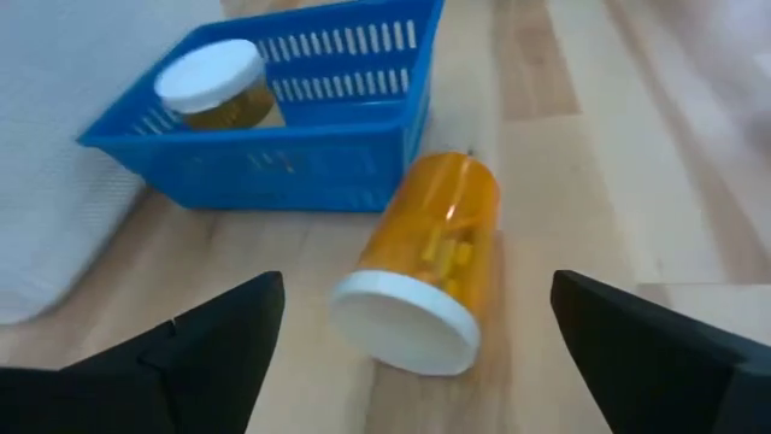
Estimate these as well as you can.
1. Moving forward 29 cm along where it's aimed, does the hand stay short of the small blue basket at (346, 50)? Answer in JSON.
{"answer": false}
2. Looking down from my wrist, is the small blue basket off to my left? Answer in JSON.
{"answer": true}
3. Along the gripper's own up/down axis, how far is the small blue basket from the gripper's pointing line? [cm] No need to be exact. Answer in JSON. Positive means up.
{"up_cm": 7}
